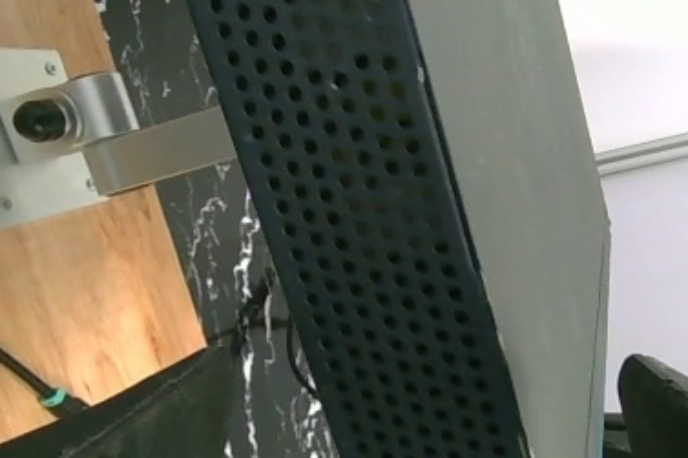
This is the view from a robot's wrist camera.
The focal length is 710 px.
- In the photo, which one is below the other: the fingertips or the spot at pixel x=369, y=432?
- In the photo, the spot at pixel x=369, y=432 is below the fingertips.
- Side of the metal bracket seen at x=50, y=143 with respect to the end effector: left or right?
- Relative to the gripper, the metal bracket seen at x=50, y=143 is on the left.
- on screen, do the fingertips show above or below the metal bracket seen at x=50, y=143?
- In the 2D image, the fingertips are below the metal bracket seen at x=50, y=143.
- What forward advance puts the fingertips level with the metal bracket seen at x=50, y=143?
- The fingertips would come level with the metal bracket seen at x=50, y=143 after a forward move of 0.231 m.
